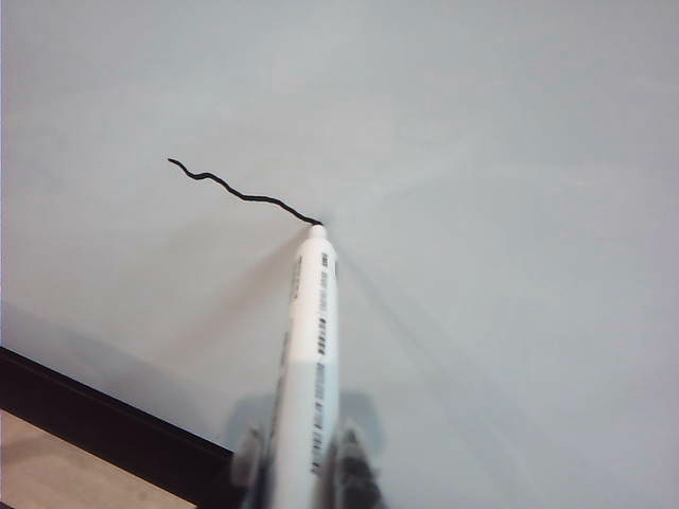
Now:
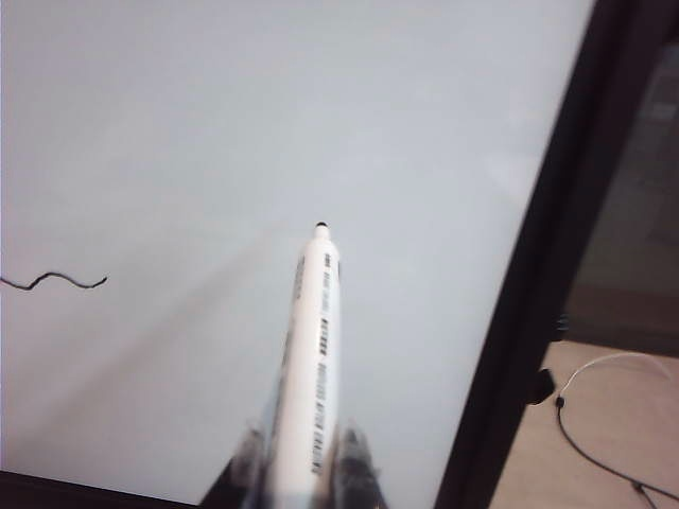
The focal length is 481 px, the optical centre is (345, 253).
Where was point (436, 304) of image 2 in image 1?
out of view
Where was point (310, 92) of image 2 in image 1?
out of view
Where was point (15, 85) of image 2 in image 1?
out of view
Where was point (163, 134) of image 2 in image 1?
out of view
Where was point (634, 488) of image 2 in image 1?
out of view
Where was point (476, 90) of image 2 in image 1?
out of view
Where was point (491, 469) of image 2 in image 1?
out of view
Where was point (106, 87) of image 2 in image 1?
out of view
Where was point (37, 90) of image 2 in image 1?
out of view
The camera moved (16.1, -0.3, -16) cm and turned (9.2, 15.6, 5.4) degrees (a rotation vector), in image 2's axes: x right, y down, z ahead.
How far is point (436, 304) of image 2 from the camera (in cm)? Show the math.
In image 1: out of view, so can't triangulate
Depth by eye ≈ 32.5 cm
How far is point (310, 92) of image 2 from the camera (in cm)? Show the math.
In image 1: out of view, so can't triangulate
Depth by eye ≈ 28.1 cm
